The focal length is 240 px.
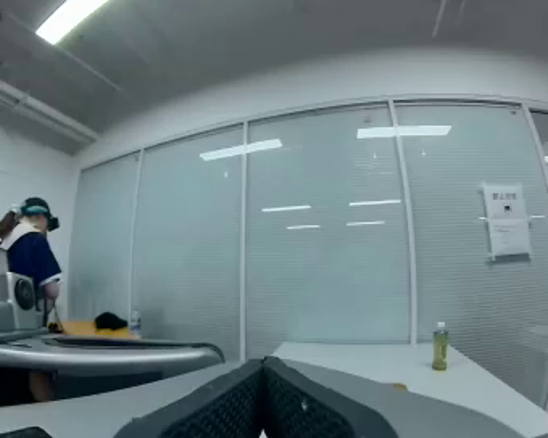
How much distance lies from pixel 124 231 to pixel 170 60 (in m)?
1.92

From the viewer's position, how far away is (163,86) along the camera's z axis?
2.26 m

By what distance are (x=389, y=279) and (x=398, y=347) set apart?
16.06 inches

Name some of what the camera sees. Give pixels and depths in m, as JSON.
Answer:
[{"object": "bottle", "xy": [440, 347], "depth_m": 0.848}]

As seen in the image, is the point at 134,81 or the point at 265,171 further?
the point at 134,81

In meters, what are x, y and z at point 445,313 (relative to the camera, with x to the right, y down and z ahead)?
(1.048, 0.548, 1.245)

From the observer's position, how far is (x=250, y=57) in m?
2.03

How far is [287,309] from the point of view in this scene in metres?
1.50

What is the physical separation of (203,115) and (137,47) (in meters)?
1.20

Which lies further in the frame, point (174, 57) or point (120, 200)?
point (174, 57)

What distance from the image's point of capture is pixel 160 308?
1737 millimetres

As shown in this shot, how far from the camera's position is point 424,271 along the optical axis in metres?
1.34

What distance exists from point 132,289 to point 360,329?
1819 mm

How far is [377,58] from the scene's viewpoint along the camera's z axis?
67.65 inches

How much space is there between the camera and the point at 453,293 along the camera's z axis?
4.130 ft

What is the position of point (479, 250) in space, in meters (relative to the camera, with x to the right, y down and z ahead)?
(1.284, 0.170, 1.267)

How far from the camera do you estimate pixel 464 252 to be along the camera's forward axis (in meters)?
1.29

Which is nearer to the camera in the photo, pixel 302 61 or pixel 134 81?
pixel 302 61
